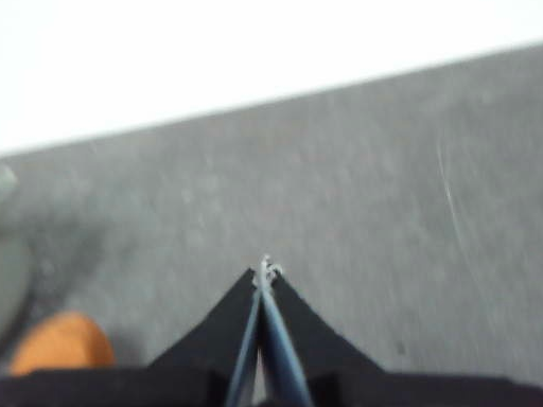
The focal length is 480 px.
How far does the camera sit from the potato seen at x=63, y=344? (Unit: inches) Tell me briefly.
The potato seen at x=63, y=344 sits 11.7 in from the camera.
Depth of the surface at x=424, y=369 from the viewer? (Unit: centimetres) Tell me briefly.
Looking through the camera, the surface at x=424, y=369 is about 29.3 cm away.
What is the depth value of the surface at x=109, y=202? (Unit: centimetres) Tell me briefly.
From the viewpoint of this photo, the surface at x=109, y=202 is 57.8 cm away.
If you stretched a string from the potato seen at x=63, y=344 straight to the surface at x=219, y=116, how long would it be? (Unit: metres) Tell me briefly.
The 3D distance between the potato seen at x=63, y=344 and the surface at x=219, y=116 comes to 0.525 m.
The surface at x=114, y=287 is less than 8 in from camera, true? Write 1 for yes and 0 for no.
0
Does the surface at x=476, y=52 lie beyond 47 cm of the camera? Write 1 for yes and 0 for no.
1
